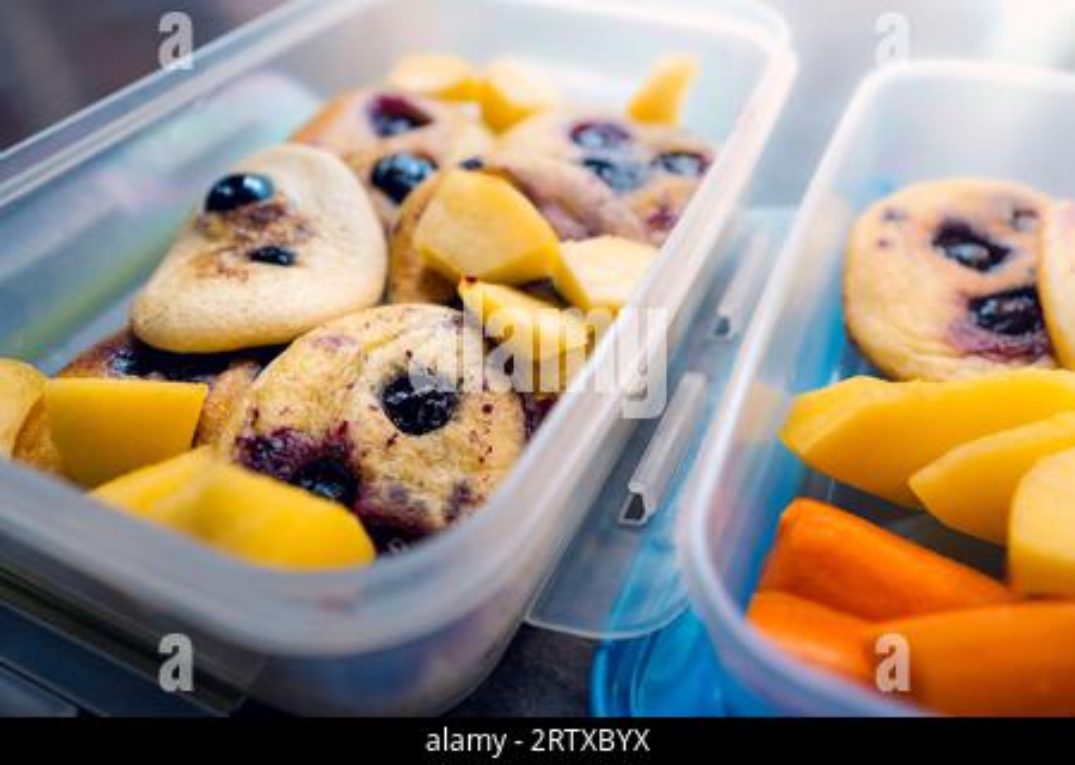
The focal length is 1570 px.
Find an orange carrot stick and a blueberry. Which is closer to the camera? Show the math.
Orange carrot stick: pixel (868, 567), depth ≈ 29.7 cm
Blueberry: pixel (968, 247), depth ≈ 37.4 cm
Depths: 29.7 < 37.4
Closer: orange carrot stick
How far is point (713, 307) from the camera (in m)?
0.397
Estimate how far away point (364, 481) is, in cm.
30.4
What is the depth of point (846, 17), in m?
0.494
